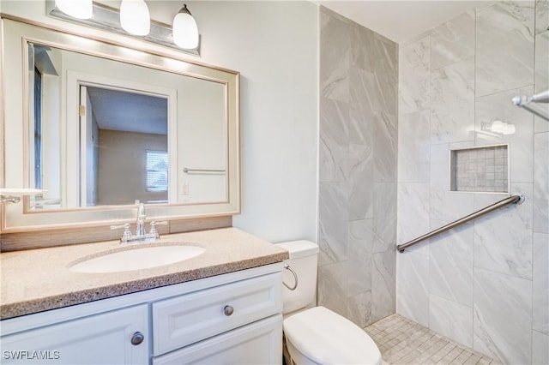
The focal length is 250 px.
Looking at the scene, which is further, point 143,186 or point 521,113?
point 521,113

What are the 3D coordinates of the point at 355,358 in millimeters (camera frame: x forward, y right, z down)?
(1046, 338, 736)

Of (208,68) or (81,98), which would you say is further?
(208,68)

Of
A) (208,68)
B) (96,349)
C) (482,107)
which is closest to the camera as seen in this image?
(96,349)

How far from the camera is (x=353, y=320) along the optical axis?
1.90 meters

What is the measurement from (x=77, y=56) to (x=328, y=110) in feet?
4.57

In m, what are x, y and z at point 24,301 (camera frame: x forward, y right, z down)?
(0.58, -0.58, 0.27)

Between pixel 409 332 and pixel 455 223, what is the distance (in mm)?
918

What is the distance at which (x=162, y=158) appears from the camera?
48.7 inches

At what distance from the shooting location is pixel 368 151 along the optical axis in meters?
1.96

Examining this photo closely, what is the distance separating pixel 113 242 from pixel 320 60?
161cm

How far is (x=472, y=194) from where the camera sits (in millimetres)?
1726

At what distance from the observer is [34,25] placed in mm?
971

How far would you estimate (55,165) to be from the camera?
1.02 meters

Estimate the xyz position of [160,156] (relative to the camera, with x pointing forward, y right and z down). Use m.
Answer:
(1.23, -0.56, -0.13)

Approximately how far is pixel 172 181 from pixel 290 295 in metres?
0.90

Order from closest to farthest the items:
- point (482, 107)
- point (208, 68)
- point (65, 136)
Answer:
point (65, 136)
point (208, 68)
point (482, 107)

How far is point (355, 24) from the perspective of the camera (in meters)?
1.88

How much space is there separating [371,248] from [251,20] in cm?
180

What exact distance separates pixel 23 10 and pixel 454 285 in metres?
2.81

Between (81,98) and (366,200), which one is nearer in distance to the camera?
(81,98)

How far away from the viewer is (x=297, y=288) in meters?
1.44

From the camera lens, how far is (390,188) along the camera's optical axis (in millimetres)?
2133
